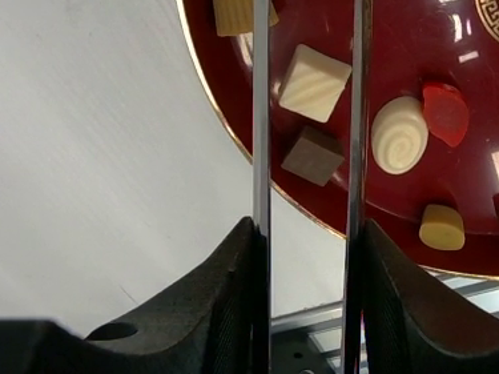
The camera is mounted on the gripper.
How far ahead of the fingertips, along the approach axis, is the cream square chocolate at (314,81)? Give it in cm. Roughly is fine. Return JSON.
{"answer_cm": 9}

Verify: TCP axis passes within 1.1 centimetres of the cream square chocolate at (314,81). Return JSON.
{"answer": false}

